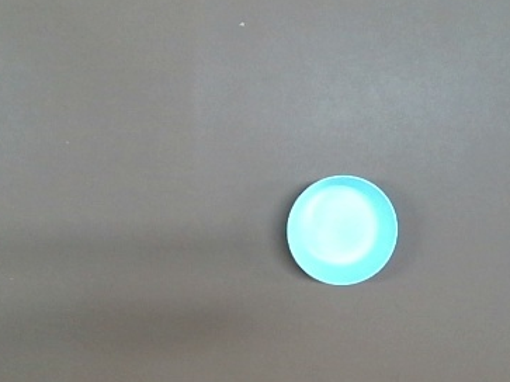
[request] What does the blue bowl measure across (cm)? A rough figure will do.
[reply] about 12 cm
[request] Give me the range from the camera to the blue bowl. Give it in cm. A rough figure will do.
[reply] about 60 cm
